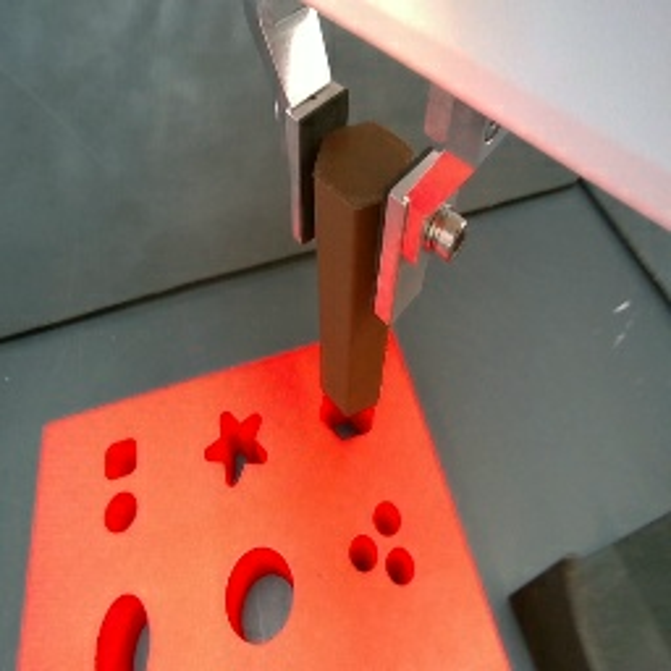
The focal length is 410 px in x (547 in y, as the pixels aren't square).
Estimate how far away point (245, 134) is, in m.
0.35
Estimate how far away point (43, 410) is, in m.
0.31
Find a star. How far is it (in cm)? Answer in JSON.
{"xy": [237, 441], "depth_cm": 26.8}
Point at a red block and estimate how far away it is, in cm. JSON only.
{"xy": [142, 515], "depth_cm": 22.8}
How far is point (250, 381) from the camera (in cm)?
26.7
